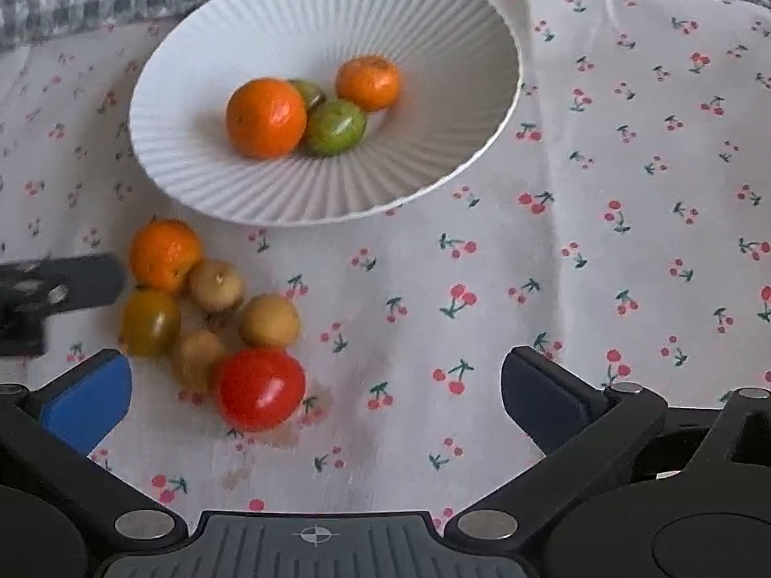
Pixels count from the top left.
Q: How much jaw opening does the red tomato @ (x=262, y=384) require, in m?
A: 0.037
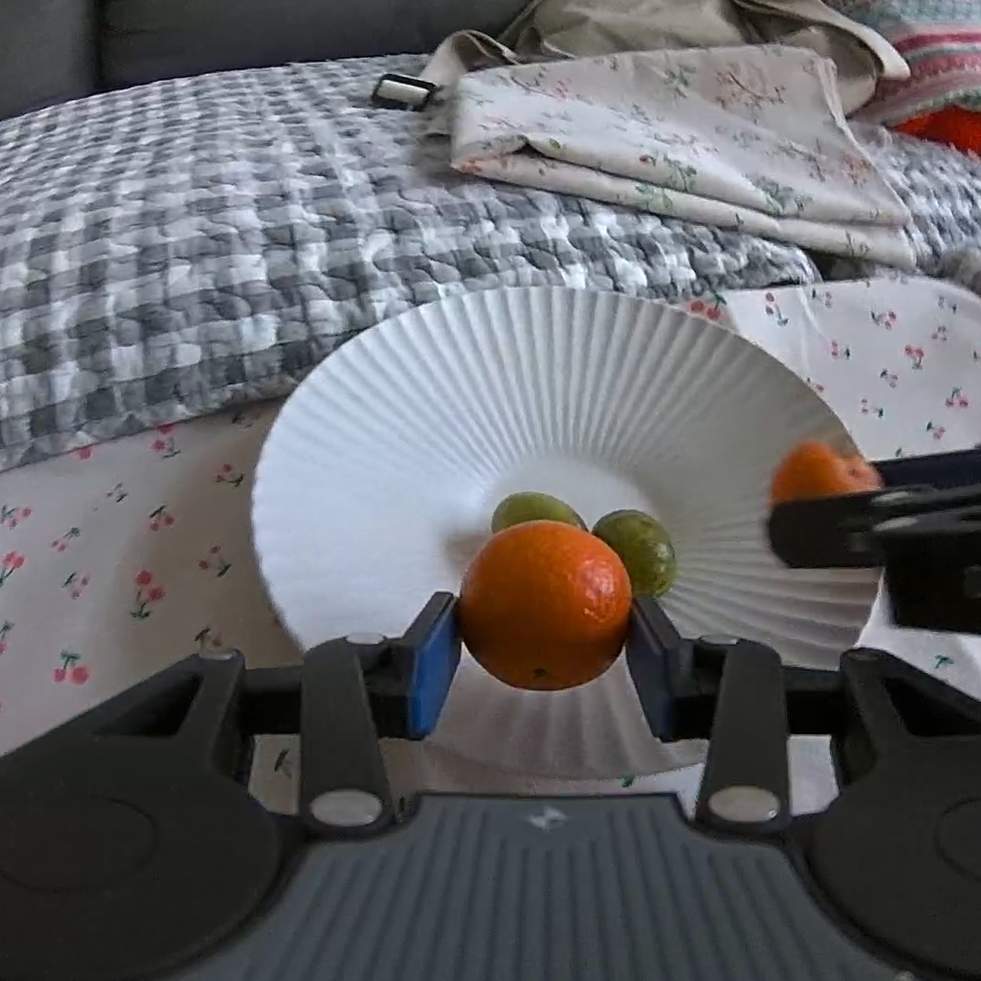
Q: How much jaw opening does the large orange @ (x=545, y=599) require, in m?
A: 0.034
